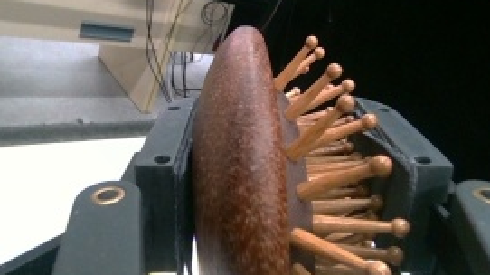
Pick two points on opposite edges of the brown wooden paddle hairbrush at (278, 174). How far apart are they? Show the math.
Real span ≈ 4.1 cm
Edges: (194, 176), (389, 173)
Span in pixels = sqrt((389 - 194)^2 + (176 - 173)^2) = 195 px
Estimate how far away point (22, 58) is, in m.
1.848
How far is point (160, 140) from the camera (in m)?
0.089
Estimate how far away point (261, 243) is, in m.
0.066
